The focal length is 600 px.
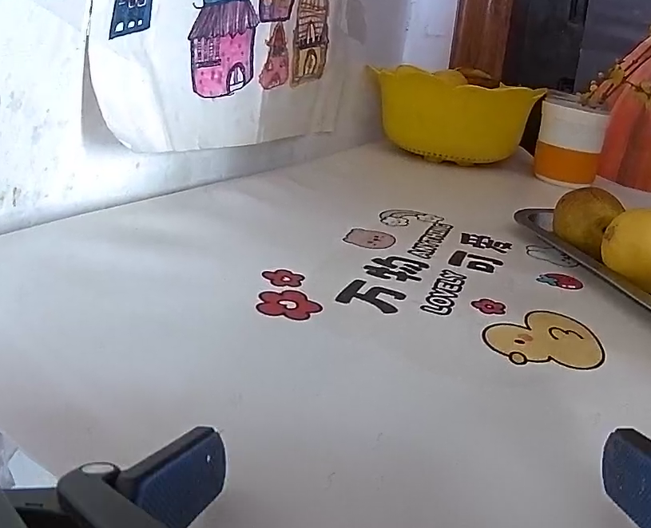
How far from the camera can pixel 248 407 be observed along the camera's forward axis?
197mm

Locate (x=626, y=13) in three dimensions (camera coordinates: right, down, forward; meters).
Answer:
(0.488, -0.432, 0.834)

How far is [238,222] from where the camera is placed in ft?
1.218

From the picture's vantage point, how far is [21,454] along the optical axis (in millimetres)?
155

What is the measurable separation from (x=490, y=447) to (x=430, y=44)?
27.76 inches

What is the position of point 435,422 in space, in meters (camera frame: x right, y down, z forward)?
(0.038, 0.055, 0.198)

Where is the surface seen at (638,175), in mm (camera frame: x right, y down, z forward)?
(535, -159, 912)

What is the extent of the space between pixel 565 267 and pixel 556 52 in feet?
2.235

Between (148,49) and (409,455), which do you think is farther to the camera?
(148,49)

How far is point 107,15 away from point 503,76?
1.976 feet

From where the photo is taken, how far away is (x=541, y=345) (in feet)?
0.851

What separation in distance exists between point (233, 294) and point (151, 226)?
0.262 feet

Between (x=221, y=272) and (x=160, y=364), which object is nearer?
(x=160, y=364)

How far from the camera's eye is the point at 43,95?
0.919 ft

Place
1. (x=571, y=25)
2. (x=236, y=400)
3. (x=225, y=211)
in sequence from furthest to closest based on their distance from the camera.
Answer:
1. (x=571, y=25)
2. (x=225, y=211)
3. (x=236, y=400)

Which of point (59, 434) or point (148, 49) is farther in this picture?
point (148, 49)

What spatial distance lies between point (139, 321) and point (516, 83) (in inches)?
36.04

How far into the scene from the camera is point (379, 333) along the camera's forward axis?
0.846ft

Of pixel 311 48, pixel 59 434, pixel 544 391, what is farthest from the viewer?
pixel 311 48

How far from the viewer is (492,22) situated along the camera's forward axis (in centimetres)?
72.9

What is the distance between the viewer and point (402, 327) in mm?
267

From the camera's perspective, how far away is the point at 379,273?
0.326 m

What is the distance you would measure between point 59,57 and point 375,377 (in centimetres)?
23.2
